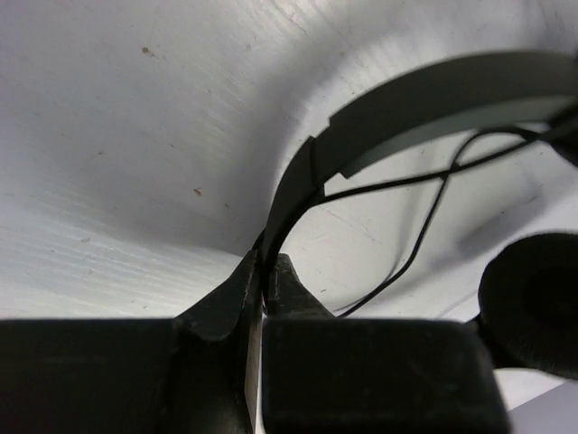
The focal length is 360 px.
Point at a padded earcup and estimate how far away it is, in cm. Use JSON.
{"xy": [528, 287], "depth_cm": 17.5}
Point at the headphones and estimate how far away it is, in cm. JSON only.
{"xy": [490, 92], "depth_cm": 8.5}
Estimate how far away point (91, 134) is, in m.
0.10
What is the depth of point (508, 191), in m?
0.18
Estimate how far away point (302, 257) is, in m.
0.17
